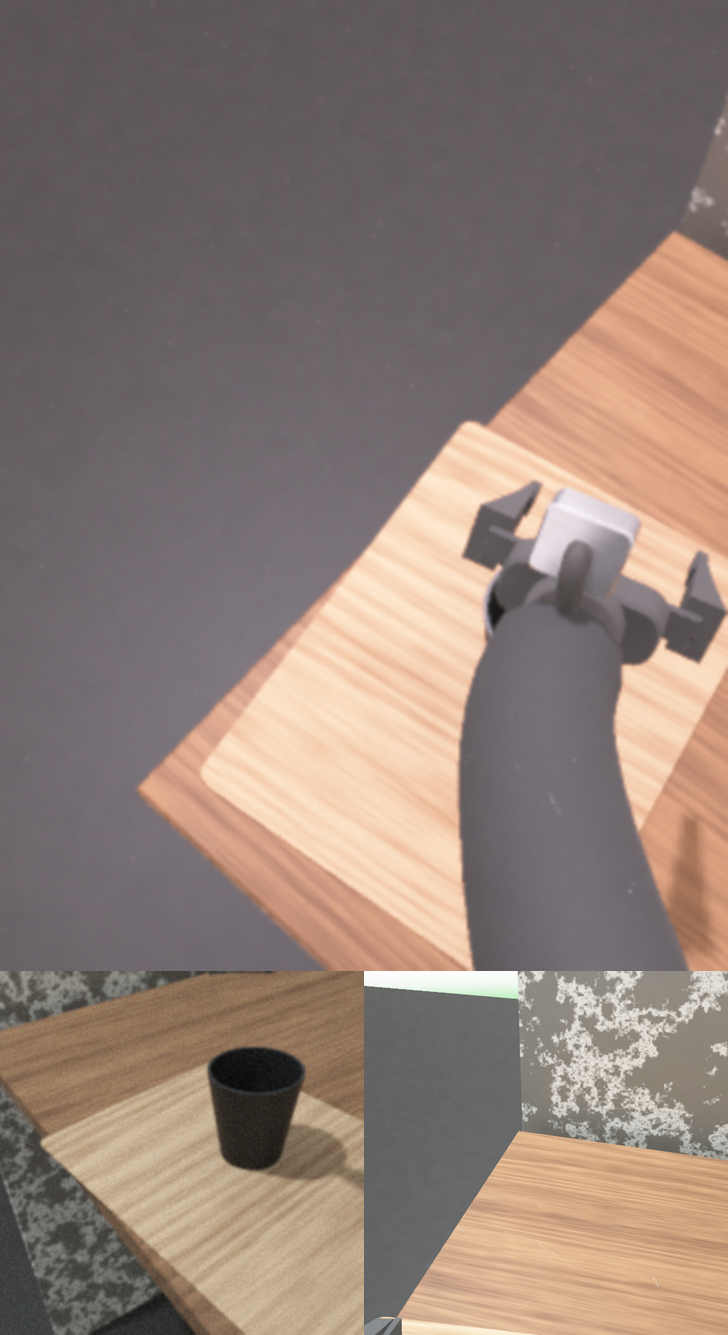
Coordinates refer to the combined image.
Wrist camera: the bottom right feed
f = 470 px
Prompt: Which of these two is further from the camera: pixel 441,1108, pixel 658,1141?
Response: The more distant is pixel 441,1108.

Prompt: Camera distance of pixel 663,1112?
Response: The camera is 60.5 cm from pixel 663,1112.

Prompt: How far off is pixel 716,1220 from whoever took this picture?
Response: That's 46.8 cm.

